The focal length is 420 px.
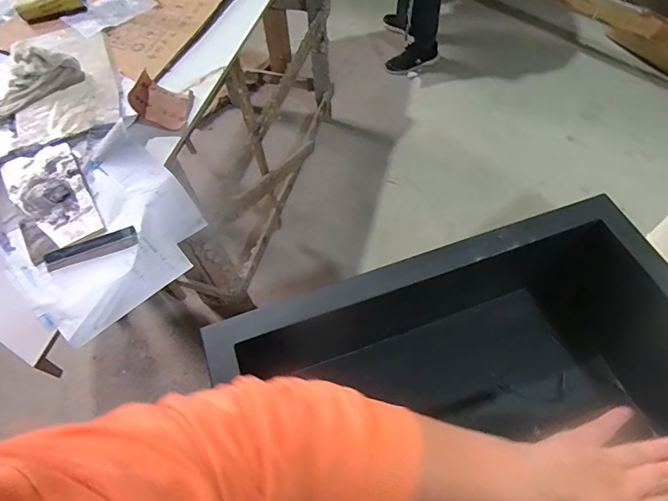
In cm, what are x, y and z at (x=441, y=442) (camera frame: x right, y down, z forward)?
(8.2, 14.7, 32.2)

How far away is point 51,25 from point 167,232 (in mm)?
620

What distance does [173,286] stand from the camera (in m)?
1.395

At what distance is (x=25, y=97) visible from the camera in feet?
2.678

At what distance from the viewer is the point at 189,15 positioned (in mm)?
1005

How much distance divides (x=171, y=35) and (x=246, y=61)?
92.9 centimetres

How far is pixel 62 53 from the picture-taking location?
2.805 ft

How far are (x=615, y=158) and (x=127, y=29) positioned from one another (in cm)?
178.8

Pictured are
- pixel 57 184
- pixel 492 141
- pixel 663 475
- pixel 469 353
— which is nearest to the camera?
pixel 663 475

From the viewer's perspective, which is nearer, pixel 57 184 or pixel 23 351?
pixel 23 351

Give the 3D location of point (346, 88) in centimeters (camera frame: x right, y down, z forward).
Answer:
(5.5, -71.5, 186.5)

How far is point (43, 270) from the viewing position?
64.8 centimetres

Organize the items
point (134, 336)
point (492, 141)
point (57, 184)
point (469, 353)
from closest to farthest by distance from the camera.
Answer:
point (469, 353), point (57, 184), point (134, 336), point (492, 141)

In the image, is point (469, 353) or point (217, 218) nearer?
point (469, 353)

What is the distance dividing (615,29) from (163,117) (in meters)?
2.019

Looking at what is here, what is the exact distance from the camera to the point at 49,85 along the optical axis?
2.700ft

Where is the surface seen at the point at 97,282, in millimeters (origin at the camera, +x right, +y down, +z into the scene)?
(-358, 48, 638)

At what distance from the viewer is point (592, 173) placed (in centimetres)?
169.4

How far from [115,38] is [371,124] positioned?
1254mm

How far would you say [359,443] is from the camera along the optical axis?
0.290m

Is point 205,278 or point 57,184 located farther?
point 205,278

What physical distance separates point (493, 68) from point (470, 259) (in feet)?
6.373

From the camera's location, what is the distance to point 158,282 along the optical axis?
65.9 cm
